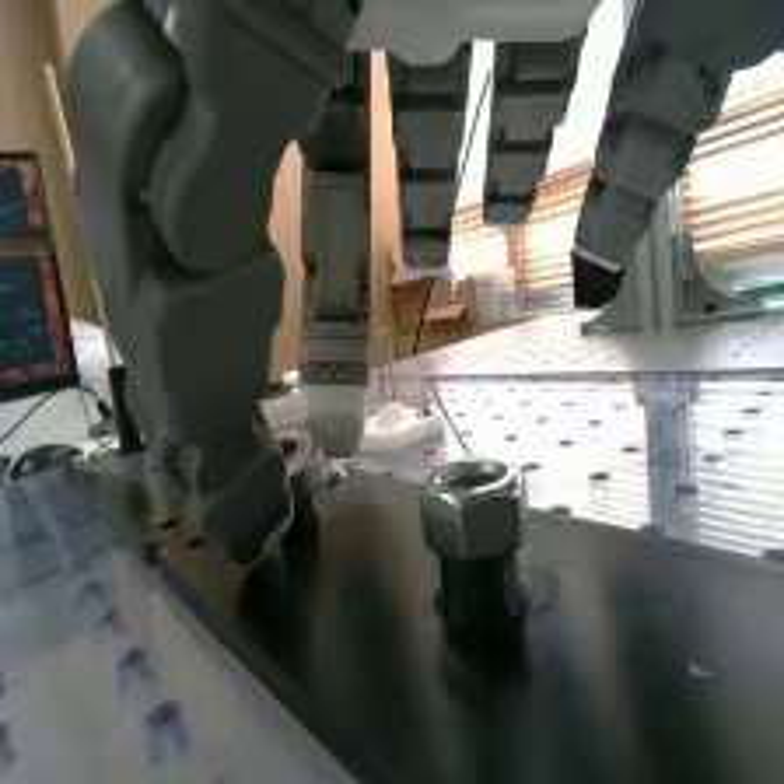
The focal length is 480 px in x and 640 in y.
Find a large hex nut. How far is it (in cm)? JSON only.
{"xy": [470, 509], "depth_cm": 8.2}
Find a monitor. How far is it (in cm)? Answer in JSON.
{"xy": [36, 348], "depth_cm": 82.9}
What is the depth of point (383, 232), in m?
3.54
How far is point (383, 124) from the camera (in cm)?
357.2
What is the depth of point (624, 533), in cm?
10.5
